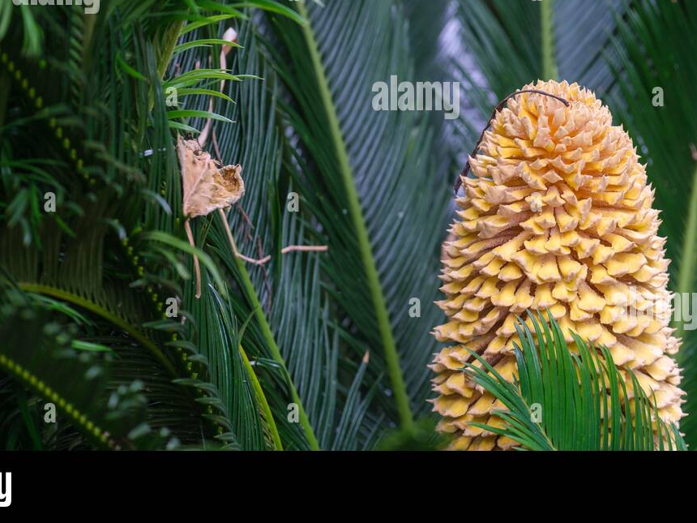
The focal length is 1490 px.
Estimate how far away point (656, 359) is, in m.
0.791
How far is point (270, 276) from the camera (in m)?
0.885
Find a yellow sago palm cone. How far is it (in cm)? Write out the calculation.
Position in the image: (553, 255)
Endpoints: (506, 445), (576, 84)
Size in the image = √((576 - 506)² + (445 - 84)²) = 368 px
True size ≈ 19.5 cm
Depth = focal length · true size / size in the image = 1490 · 19.5 / 368 = 79.0 cm
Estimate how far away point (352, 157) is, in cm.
97.6
